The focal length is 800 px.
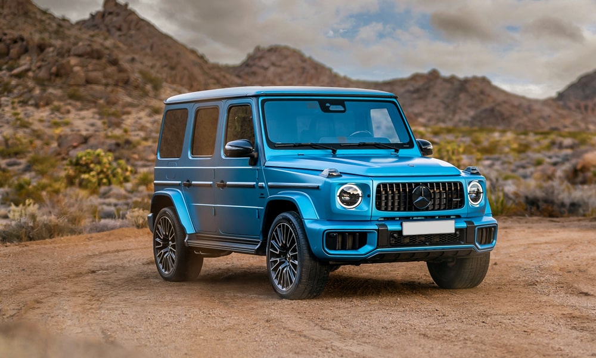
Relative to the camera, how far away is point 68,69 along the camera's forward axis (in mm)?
51125

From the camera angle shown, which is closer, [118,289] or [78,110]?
[118,289]

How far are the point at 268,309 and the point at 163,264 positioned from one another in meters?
3.02

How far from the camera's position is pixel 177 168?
31.7ft

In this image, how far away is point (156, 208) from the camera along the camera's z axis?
1023 cm

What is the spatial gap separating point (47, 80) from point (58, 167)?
18903 millimetres

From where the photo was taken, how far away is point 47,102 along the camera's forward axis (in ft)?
156

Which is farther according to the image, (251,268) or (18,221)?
(18,221)

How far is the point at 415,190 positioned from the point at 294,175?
1153mm

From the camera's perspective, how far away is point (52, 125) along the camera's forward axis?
44.1m

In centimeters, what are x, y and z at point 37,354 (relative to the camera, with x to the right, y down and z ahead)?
(-169, 114, 521)

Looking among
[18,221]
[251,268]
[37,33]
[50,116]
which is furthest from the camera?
[37,33]

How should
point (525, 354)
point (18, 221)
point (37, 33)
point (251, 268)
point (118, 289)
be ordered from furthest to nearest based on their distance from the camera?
point (37, 33) > point (18, 221) > point (251, 268) > point (118, 289) > point (525, 354)

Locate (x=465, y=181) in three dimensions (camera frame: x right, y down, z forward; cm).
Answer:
(159, 3, 764)

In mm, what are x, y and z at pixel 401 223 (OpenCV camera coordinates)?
(931, 400, 7227)

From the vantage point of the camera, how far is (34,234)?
48.8 feet

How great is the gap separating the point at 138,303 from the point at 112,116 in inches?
1625

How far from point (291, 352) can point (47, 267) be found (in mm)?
6352

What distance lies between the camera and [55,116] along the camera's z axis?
4584 cm

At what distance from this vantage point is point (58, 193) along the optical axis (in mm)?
22188

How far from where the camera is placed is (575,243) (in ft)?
40.7

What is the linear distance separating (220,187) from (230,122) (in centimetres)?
71

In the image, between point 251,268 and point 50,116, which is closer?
point 251,268
